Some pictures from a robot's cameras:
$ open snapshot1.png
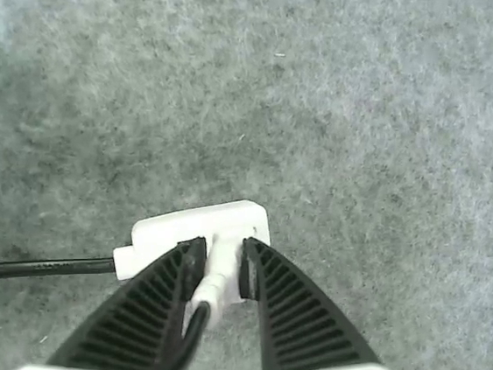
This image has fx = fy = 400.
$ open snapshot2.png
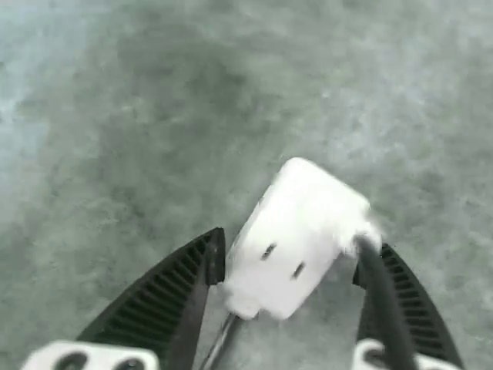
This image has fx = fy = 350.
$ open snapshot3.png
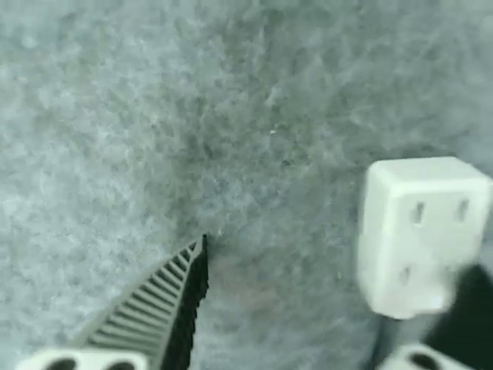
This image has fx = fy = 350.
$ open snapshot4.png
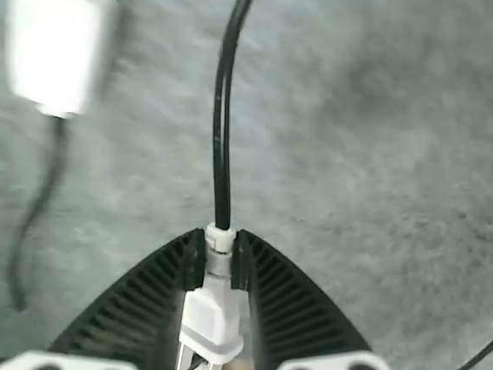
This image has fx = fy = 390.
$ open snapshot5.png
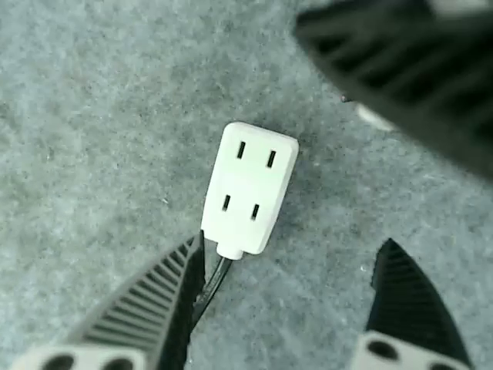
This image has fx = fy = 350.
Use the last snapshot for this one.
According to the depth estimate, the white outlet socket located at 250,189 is 13 cm from the camera.
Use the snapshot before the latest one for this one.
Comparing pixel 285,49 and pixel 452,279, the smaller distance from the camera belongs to pixel 285,49.
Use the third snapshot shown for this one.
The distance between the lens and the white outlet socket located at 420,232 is 10 cm.
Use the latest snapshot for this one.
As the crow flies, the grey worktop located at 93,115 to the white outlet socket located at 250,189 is 7 cm.
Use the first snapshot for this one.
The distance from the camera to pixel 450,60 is 20 cm.
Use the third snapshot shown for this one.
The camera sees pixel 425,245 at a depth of 10 cm.
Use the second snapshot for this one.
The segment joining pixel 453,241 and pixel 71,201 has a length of 15 cm.
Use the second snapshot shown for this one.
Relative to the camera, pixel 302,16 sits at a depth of 13 cm.
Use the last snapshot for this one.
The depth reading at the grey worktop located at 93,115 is 15 cm.
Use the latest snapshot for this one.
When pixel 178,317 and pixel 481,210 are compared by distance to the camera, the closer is pixel 178,317.
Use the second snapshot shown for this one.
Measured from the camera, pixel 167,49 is 13 cm away.
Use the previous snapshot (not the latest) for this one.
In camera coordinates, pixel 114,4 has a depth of 16 cm.
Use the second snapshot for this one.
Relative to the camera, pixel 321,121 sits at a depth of 13 cm.
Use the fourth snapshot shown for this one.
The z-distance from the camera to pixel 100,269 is 22 cm.
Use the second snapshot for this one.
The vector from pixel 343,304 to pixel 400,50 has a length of 10 cm.
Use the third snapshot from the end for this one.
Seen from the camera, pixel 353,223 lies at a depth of 11 cm.
